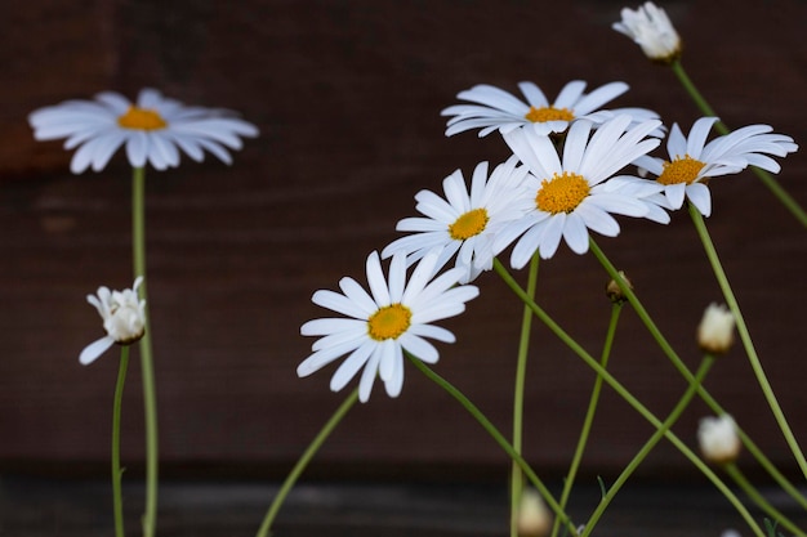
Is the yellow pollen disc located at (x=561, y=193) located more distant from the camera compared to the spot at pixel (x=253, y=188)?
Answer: No.
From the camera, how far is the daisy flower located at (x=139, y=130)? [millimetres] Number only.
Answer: 496
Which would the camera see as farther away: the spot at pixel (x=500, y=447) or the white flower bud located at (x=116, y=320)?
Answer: spot at pixel (x=500, y=447)
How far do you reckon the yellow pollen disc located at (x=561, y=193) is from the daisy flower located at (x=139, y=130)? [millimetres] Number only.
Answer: 177
